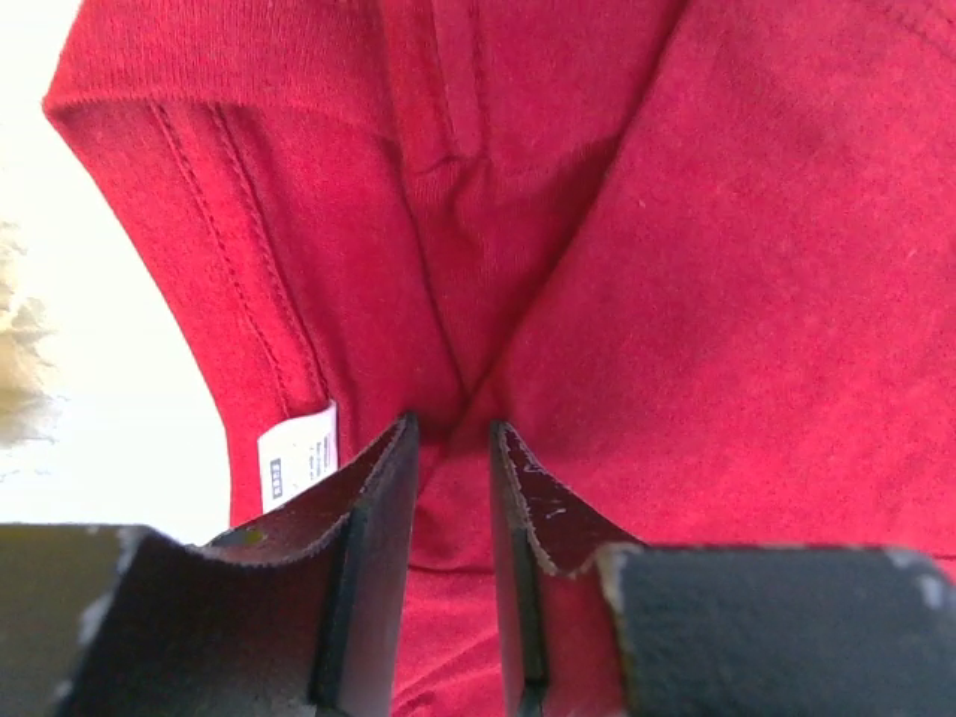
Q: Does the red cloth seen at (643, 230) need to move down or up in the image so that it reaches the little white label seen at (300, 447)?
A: Down.
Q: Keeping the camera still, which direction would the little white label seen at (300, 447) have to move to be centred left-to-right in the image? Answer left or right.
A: Right.
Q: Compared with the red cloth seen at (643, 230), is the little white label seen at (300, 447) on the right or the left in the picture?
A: Left.
